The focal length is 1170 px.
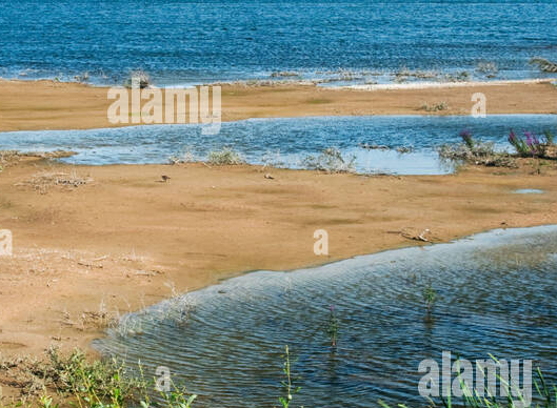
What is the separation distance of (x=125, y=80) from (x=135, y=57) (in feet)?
42.3

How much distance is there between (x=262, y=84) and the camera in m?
46.3

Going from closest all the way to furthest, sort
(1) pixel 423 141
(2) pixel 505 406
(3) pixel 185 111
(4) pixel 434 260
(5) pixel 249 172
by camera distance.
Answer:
(2) pixel 505 406, (4) pixel 434 260, (5) pixel 249 172, (1) pixel 423 141, (3) pixel 185 111

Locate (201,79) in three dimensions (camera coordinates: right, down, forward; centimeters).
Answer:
(-327, -531, 4968)

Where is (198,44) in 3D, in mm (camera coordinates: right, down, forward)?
(-4771, -9530, 69661)

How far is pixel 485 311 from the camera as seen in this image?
15390 mm

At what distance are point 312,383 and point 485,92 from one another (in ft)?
105

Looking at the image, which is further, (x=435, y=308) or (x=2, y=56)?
(x=2, y=56)

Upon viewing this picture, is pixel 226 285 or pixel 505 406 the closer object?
pixel 505 406

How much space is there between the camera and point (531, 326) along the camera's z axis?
580 inches

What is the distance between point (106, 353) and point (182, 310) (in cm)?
195

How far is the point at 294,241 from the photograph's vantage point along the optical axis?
756 inches

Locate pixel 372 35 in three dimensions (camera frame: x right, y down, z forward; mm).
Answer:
(6141, -11154, 77890)

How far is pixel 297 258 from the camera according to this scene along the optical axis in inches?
713

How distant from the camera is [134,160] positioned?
2769 centimetres

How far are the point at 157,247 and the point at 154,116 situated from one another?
19.2 metres

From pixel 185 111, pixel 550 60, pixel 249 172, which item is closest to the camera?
pixel 249 172

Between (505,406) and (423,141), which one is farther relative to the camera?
(423,141)

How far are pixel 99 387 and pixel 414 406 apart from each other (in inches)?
124

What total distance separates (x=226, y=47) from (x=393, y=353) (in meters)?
54.5

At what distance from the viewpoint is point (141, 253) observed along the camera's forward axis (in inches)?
714

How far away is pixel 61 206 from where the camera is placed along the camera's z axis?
2165 cm

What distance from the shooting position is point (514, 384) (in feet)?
40.4
